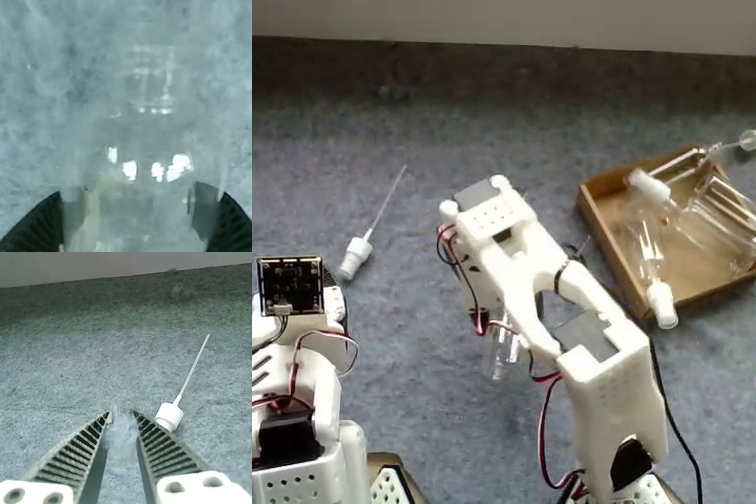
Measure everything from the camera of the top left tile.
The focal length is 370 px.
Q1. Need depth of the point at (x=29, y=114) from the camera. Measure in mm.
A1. 118 millimeters.

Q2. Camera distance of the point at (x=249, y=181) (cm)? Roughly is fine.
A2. 16 centimeters.

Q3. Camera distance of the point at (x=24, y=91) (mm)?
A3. 112 millimeters.

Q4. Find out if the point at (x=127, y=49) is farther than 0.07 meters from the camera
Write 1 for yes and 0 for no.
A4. 1

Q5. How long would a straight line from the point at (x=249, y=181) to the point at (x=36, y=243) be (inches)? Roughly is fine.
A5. 4 inches.

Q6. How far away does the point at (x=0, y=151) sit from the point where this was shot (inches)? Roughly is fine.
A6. 5 inches.

